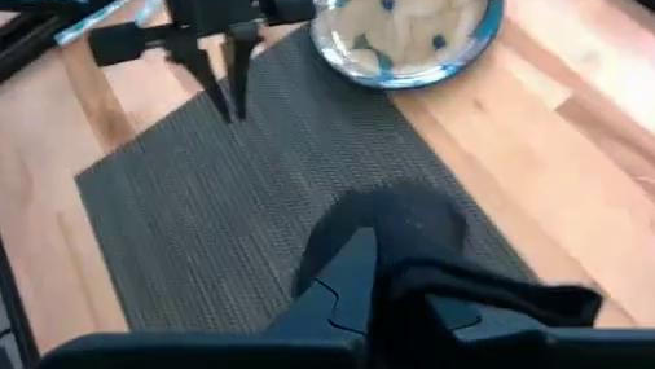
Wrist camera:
Tell me which of point (636, 258) and point (492, 8) is more distant from the lens. Reply in plain English.
Point (492, 8), I'd say.

Give the depth of point (82, 311) relative to the camera. Reply in plain English.
Point (82, 311) sits about 46.2 cm away.

For this image, determine the depth of point (3, 119). Reply in plain English.
It's 58.8 cm away.

How far do you reckon point (356, 276) is from point (67, 20)? Reply in plain English.
About 68.4 cm.

Is point (356, 276) less than 10 cm from the camera? Reply YES or NO.
YES

Which of point (67, 20) and point (615, 308) is at the greater distance from the camera? Reply in plain English.
Farther: point (67, 20)

Q: distance between point (3, 119) and point (492, 8)? Reply in plain English.
It's about 64.1 cm.

